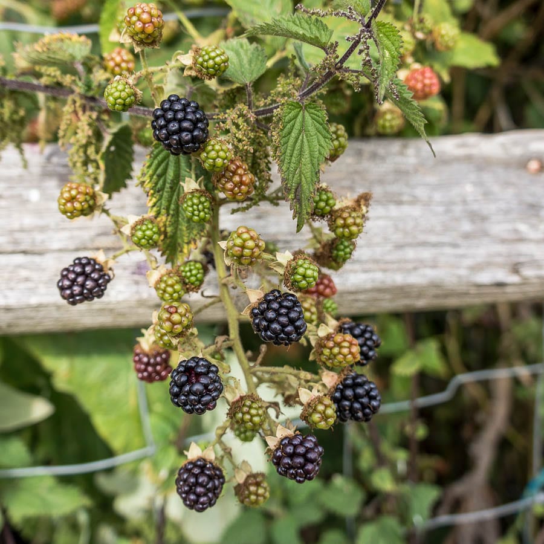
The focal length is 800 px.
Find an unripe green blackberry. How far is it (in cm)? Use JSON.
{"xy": [235, 181], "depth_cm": 27.8}
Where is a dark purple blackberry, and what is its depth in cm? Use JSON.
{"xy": [179, 125], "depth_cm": 26.8}
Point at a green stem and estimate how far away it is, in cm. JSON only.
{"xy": [230, 303], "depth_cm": 29.9}
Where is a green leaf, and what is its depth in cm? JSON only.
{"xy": [300, 153], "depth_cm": 27.8}
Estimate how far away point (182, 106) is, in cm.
26.9
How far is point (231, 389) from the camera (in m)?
0.280
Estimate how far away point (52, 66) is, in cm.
35.4
